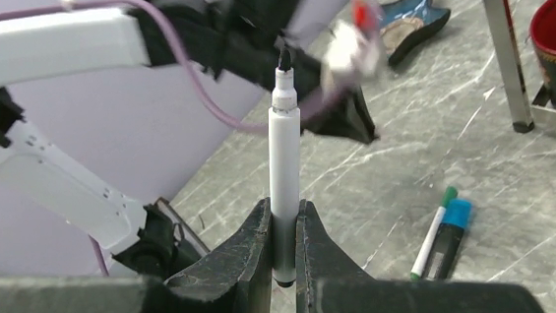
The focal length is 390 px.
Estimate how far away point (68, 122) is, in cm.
71.9
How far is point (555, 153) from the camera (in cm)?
42.4
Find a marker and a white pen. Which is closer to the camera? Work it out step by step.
Marker: at (453, 241), depth ≈ 41.2 cm
White pen: at (283, 174), depth ≈ 11.9 cm
Comparison: 11.9 < 41.2
Closer to the camera: white pen
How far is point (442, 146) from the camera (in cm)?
51.9
